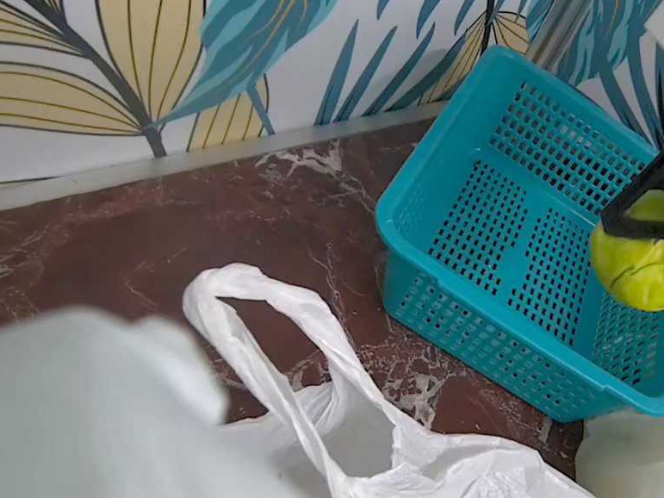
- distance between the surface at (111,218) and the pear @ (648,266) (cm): 39.1
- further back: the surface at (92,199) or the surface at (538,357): surface at (92,199)
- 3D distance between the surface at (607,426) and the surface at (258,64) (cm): 42.1
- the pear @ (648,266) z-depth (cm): 33.7
